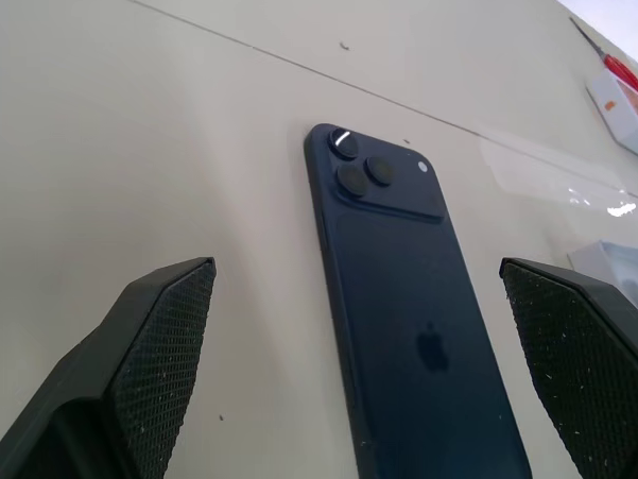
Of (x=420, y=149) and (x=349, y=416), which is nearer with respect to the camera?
(x=349, y=416)

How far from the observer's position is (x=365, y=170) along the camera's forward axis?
18.8 centimetres

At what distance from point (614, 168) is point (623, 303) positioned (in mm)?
440

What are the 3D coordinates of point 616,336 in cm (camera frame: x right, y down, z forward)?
(4.6, 1.5, 6.3)

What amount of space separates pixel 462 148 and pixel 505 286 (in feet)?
0.62

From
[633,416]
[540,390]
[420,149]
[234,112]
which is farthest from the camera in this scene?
[420,149]

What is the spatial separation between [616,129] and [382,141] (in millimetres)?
400

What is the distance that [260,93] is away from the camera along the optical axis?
19.4 cm

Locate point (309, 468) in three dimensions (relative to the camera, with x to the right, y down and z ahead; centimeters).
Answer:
(-0.3, 6.9, 12.6)

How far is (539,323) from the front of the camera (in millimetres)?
85

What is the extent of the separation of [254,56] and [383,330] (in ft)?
0.47

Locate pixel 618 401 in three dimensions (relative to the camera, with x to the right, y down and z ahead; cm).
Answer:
(4.5, 2.4, 6.2)

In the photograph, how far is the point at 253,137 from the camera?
179mm

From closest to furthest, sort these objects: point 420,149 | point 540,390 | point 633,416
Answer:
point 633,416 → point 540,390 → point 420,149

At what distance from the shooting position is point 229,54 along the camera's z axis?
0.19 metres

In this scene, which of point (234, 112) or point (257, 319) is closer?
point (257, 319)

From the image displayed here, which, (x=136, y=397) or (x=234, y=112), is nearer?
(x=136, y=397)

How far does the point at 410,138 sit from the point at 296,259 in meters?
0.12

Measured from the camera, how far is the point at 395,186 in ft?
0.65

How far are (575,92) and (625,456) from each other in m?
0.53

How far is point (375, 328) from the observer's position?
0.15m

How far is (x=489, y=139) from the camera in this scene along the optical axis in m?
0.30

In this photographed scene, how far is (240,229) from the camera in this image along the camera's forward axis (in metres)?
0.15
